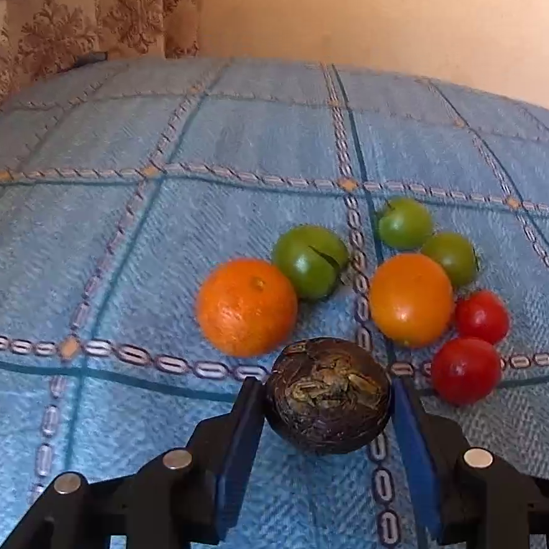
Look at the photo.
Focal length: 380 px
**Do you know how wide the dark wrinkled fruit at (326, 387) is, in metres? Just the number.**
0.037

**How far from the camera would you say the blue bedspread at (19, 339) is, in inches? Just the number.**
5.2

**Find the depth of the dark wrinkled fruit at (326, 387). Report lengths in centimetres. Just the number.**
10.9

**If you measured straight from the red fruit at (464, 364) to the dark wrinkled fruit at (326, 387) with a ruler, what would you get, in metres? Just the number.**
0.063

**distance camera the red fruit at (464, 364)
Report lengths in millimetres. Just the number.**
141

